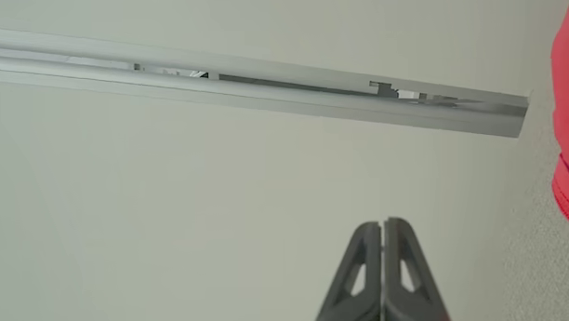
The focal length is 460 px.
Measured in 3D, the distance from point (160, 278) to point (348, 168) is 18.1 in.
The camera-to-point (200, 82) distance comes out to 30.7 in.
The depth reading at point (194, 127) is 32.0 in.
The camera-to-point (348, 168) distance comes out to 31.2 in.
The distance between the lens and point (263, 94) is 30.2 in.
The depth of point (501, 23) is 25.3 in.
